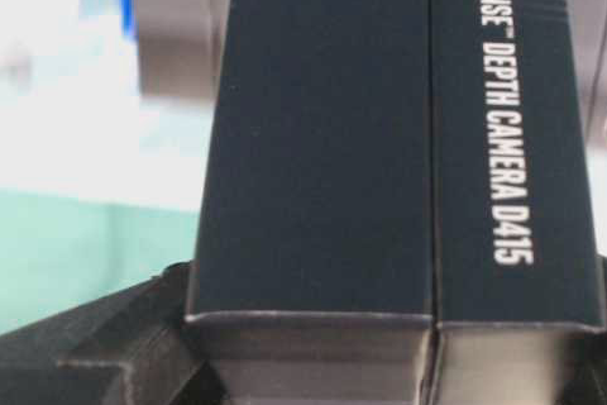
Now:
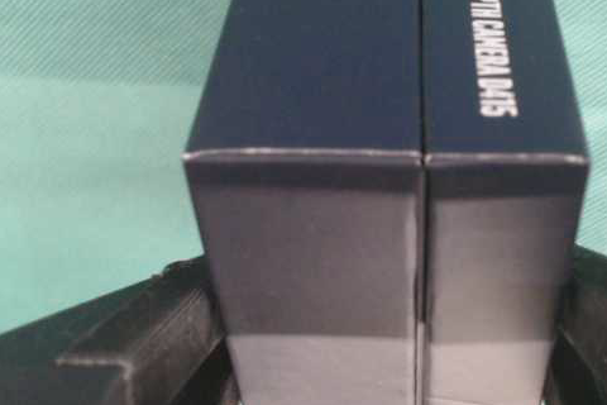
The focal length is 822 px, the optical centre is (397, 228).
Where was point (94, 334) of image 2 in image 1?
on the gripper
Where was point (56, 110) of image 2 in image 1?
hidden
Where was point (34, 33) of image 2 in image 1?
hidden
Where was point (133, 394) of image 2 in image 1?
on the gripper
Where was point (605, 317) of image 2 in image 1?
on the gripper
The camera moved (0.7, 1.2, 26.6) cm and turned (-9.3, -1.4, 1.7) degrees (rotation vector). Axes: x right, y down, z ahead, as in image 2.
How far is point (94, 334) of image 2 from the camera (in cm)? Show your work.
Same point in image 1: it moves with the camera, so can't triangulate
Estimated depth ≈ 10.1 cm
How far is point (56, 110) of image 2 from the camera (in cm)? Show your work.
Same point in image 1: hidden, so can't triangulate
Estimated depth ≈ 22.9 cm
